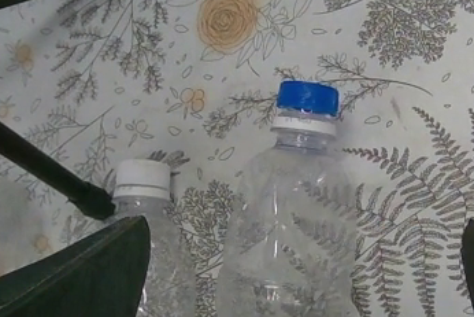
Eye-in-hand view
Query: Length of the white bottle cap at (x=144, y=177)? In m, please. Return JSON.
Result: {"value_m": 0.029}
